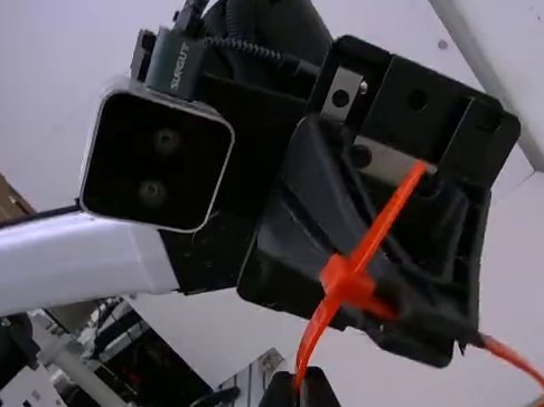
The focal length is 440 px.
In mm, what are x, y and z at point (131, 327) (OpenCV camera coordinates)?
(-563, 498, 1761)

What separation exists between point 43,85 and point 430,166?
0.774m

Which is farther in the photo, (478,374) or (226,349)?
(226,349)

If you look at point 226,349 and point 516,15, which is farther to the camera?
point 226,349

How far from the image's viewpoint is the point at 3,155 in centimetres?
77.8

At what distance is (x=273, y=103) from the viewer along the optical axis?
161 mm

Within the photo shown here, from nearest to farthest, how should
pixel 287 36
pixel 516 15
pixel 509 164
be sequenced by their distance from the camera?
pixel 287 36
pixel 516 15
pixel 509 164

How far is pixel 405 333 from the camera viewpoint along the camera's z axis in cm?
8.0

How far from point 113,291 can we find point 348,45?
200 mm

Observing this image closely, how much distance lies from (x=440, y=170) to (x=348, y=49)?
1.95 inches

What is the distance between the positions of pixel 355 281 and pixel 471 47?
0.823 m

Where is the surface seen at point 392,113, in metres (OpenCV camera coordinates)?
(0.040, -0.030, 0.147)

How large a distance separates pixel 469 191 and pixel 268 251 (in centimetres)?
6.7

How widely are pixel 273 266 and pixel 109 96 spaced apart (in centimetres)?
7.5

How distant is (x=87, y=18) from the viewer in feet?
2.416

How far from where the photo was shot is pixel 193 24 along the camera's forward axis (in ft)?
0.453

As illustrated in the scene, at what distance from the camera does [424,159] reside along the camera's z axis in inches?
5.88

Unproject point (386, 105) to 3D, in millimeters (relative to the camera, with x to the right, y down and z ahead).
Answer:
(38, -33, 147)

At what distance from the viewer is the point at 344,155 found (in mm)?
121

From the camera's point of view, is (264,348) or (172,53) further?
(264,348)

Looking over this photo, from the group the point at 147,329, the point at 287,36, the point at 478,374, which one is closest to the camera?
the point at 287,36

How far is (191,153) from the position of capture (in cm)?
14.2

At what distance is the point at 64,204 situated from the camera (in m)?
0.797
